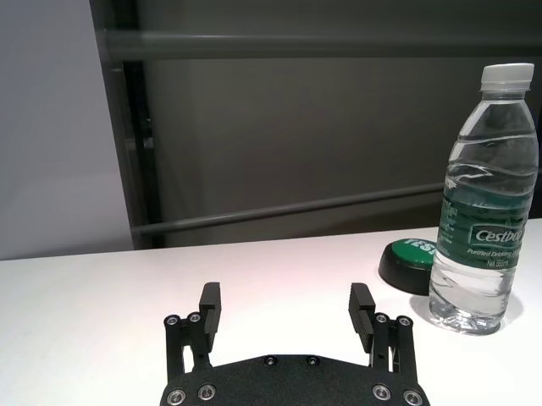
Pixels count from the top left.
closer one (the point at (384, 342), the point at (458, 172)): The point at (384, 342).
point-to-point distance the bottle at (483, 212)–the point at (467, 272): 2.1 inches.
estimated depth of the point at (277, 293): 14.2 inches.
